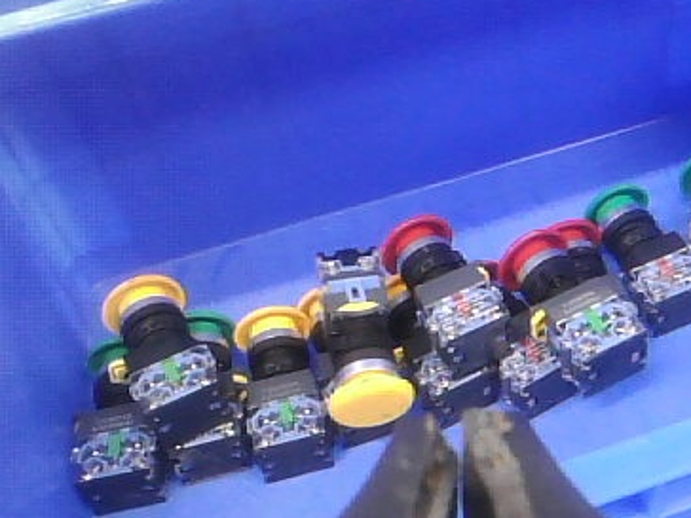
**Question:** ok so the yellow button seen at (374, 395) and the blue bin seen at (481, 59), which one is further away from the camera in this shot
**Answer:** The blue bin.

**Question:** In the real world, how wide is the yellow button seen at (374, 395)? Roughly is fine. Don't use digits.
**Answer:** Four centimetres.

